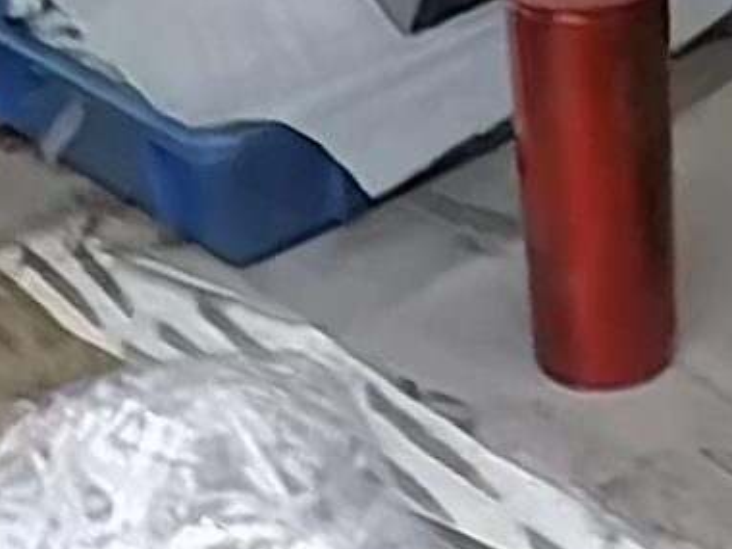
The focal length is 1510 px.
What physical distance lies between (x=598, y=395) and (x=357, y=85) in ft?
0.631

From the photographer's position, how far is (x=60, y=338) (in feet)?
2.234

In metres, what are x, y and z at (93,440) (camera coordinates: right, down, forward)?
(-0.092, 0.056, 0.521)

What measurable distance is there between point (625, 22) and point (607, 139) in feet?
0.167

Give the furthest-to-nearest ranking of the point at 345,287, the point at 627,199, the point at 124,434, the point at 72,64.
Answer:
the point at 72,64
the point at 345,287
the point at 627,199
the point at 124,434

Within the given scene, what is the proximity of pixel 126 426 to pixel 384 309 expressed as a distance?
0.171 m

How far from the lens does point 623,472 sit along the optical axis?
55.6cm

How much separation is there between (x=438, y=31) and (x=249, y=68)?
0.295 feet

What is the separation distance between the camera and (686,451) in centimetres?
56.0

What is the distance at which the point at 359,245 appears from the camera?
0.705m

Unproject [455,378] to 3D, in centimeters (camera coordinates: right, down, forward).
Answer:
(3.7, 4.3, 62.2)

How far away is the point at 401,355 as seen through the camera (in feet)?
2.085

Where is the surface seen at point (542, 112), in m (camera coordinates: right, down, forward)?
(0.065, -0.060, 0.557)

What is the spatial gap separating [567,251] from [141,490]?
19.0cm

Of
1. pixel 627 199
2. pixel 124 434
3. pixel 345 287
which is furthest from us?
pixel 345 287

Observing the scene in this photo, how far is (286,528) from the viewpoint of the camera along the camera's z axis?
479 mm

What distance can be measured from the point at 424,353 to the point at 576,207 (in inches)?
4.05

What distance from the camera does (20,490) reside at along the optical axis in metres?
0.513

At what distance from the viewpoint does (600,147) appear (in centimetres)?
56.2

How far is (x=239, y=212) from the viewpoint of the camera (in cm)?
71.9

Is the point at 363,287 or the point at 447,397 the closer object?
the point at 447,397

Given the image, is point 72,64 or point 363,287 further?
point 72,64

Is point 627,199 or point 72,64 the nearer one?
point 627,199
